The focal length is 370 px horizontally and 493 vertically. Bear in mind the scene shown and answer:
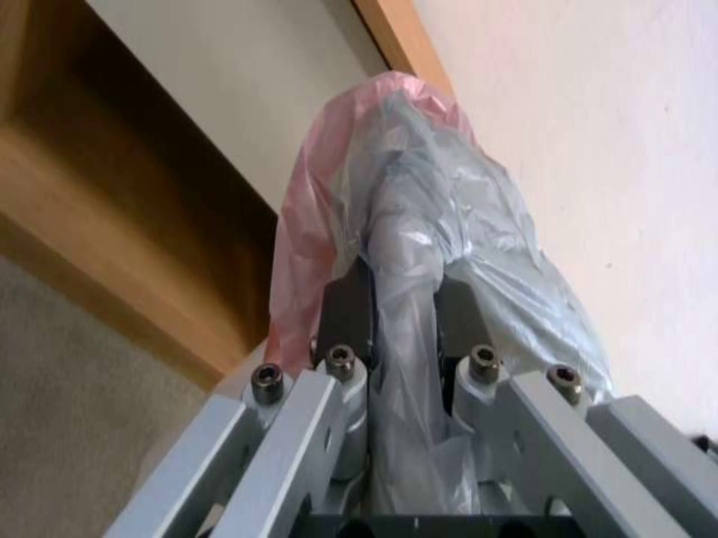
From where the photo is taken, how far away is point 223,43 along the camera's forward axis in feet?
0.87

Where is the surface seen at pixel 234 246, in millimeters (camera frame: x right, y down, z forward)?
(-200, -27, 585)

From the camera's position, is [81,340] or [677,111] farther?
[677,111]

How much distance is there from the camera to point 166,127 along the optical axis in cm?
55.4

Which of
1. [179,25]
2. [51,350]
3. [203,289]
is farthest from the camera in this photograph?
[203,289]

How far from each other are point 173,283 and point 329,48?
331mm

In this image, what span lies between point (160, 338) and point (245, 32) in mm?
324

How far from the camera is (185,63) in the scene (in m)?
0.27

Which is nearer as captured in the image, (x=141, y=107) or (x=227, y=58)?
(x=227, y=58)

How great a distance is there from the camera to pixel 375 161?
124mm

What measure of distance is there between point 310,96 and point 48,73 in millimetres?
350

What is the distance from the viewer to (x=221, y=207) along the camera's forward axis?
592 mm

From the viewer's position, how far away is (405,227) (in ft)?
0.38

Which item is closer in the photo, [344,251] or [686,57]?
[344,251]

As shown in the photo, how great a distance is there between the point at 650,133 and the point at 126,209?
91.3 cm

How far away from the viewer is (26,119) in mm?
394

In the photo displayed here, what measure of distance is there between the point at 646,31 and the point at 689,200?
12.82 inches

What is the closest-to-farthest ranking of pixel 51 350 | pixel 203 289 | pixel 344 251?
pixel 344 251, pixel 51 350, pixel 203 289

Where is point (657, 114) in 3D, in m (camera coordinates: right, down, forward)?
(0.569, -0.220, 0.689)

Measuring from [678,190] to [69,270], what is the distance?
1056 mm

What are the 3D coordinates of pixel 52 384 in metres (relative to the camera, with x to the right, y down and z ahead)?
(-0.330, 0.094, 0.389)

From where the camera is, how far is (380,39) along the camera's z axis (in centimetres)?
25.3

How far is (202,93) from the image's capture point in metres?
0.29
